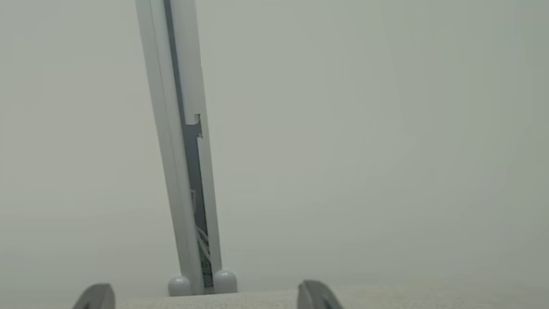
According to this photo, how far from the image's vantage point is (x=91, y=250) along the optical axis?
694 mm

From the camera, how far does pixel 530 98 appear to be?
702mm

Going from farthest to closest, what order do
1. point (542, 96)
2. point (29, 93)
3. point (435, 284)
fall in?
point (542, 96)
point (29, 93)
point (435, 284)

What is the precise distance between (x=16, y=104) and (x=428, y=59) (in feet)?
1.885

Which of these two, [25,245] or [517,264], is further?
[517,264]

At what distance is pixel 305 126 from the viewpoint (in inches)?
27.21

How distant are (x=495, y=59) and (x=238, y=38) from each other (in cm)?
34.2

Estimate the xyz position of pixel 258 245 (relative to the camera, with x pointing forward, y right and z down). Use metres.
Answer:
(0.731, -0.025, 0.146)

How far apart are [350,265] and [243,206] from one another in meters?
0.200

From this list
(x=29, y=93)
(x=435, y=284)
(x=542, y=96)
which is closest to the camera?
(x=435, y=284)

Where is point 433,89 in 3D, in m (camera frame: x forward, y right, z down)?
(0.691, 0.212, -0.083)

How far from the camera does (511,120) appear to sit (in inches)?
27.84

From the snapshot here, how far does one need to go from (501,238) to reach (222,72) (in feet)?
1.624

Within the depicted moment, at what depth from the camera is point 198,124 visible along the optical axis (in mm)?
683

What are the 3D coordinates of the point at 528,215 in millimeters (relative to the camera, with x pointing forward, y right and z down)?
(742, 379, 95)

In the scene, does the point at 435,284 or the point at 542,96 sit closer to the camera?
the point at 435,284

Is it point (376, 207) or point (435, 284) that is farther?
point (376, 207)

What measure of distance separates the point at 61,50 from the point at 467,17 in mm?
537

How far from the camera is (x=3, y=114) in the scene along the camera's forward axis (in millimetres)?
637

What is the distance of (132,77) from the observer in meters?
0.649

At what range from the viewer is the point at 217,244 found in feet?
2.382

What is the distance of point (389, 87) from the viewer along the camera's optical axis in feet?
2.252

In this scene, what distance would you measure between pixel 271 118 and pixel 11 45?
375 millimetres
